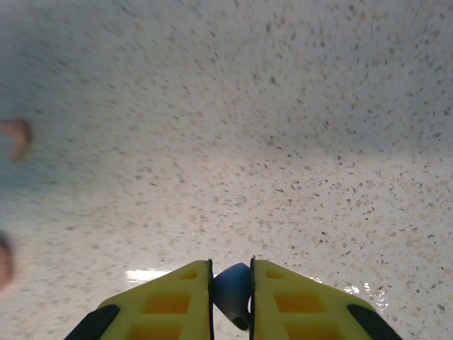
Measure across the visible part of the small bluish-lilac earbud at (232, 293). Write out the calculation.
Physical size ≈ 1.8 cm
Opposite edges: (231, 321), (234, 264)
Size in pixels = √((234 - 231)² + (321 - 264)²) = 57 px
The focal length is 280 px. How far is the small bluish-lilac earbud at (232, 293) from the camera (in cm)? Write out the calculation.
Depth = focal length × physical size / size in pixels = 280 × 1.8 / 57 = 8.8 cm
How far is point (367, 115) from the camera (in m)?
0.162
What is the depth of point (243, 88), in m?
0.174
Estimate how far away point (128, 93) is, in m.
0.190
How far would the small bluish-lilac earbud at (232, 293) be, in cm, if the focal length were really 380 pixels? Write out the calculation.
Depth = focal length × physical size / size in pixels = 380 × 1.8 / 57 = 12.0 cm
